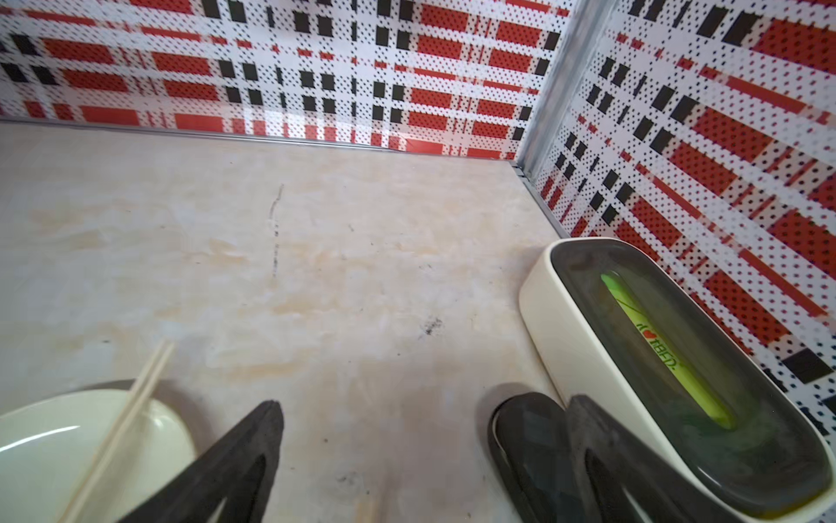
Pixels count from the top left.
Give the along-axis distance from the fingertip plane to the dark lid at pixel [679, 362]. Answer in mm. 101 millimeters from the fingertips.
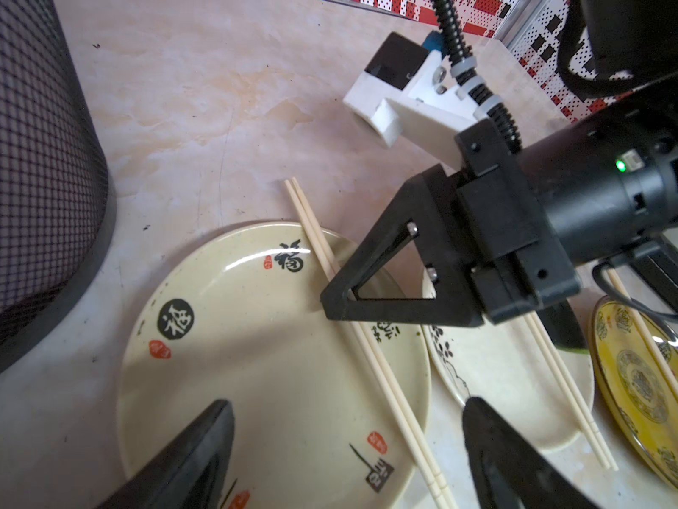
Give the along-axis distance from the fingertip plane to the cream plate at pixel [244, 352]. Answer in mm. 47 millimeters from the fingertips.
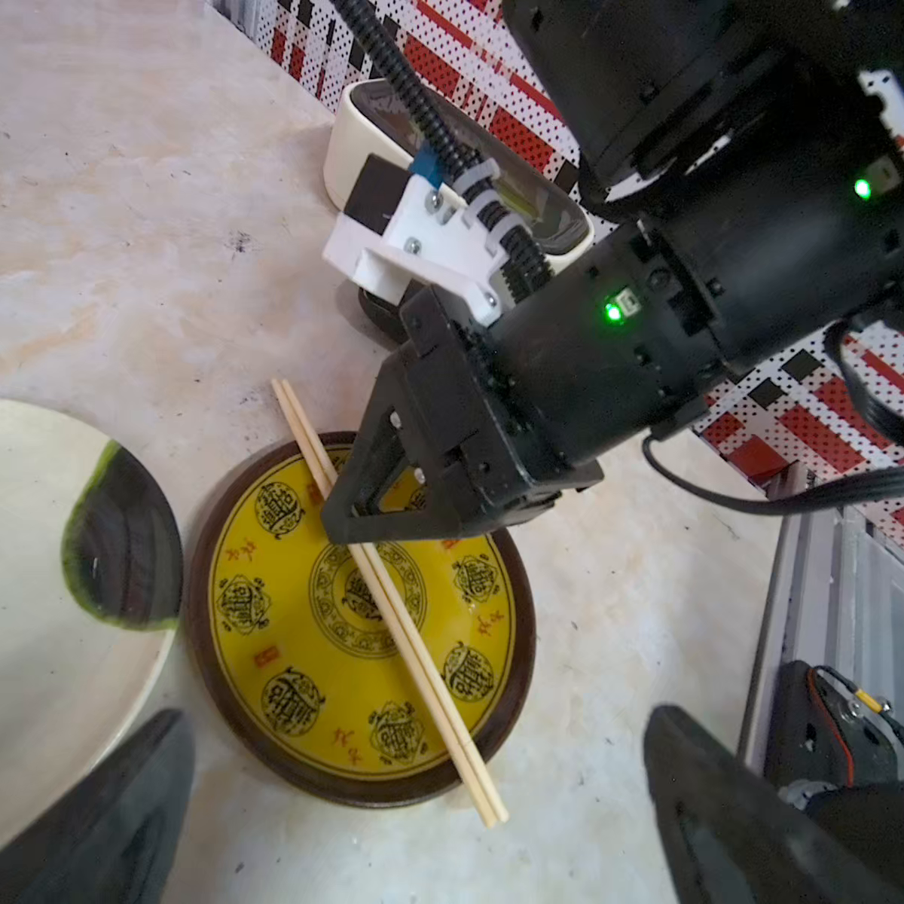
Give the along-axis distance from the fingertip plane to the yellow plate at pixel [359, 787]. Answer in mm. 48 millimeters from the fingertips.
